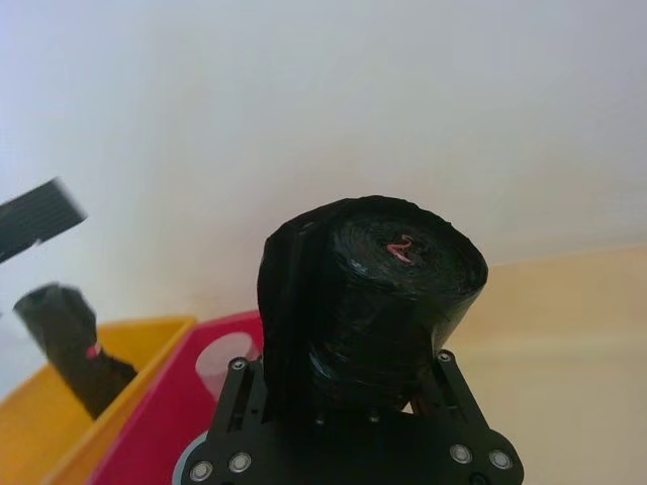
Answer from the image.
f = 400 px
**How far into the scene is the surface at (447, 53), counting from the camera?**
12.1 inches

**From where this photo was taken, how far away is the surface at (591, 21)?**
10.6 inches

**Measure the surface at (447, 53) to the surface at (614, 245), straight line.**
8.5 inches

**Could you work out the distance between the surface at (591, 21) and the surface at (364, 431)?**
12.2 inches

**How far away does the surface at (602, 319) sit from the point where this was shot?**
12.5 inches

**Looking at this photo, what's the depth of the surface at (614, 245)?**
13.3 inches

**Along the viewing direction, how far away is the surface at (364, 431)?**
4.2 inches

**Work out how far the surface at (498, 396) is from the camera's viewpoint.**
12.2 inches

